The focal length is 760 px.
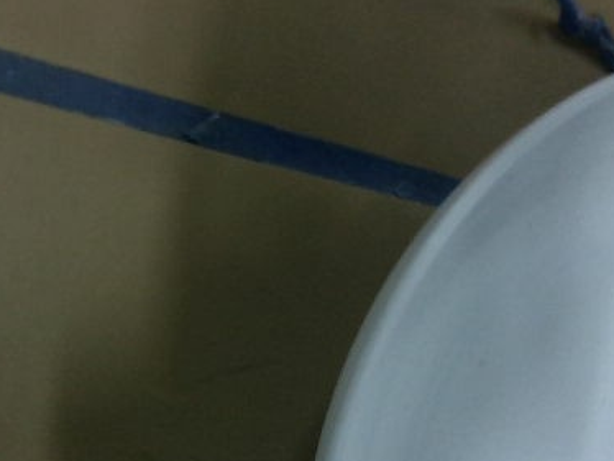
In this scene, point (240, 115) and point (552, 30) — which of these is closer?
point (240, 115)

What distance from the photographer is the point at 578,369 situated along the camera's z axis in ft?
0.654

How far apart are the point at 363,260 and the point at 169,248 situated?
0.187ft

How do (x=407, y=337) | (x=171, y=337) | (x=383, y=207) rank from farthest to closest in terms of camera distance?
(x=383, y=207) → (x=171, y=337) → (x=407, y=337)

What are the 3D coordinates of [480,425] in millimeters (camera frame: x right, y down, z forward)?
(43, 49, 192)

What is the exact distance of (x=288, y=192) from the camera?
0.209m

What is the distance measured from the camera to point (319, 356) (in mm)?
218

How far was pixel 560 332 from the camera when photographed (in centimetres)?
19.5

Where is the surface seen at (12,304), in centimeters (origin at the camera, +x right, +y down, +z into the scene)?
(-7.3, 1.8, 18.3)

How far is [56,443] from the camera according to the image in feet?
0.626

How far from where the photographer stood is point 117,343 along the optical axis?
0.195m

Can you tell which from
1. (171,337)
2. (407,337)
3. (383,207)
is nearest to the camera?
(407,337)

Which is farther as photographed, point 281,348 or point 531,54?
point 531,54

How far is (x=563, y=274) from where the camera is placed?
191mm

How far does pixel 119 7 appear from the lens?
0.187 m

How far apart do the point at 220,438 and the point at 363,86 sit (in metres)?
0.106

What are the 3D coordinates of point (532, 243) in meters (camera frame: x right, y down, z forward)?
(0.053, 0.003, 0.186)

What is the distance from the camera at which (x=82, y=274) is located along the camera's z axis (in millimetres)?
189

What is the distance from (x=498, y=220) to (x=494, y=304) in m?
0.021

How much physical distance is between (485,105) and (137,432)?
13.7 cm

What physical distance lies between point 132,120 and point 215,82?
24mm

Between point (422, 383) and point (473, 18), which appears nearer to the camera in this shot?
point (422, 383)

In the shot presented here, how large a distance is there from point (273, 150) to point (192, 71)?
2.9 cm
